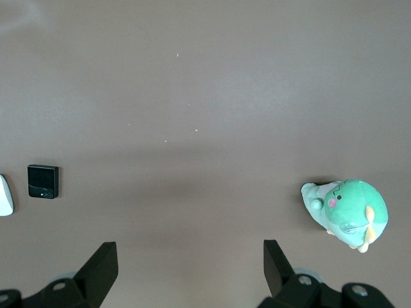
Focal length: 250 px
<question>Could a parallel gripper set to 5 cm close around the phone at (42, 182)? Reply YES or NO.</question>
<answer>NO.</answer>
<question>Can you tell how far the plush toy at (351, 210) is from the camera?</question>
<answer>44 cm.</answer>
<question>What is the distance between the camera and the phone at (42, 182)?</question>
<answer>62 cm.</answer>
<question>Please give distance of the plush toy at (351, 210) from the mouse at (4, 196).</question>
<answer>81 cm.</answer>
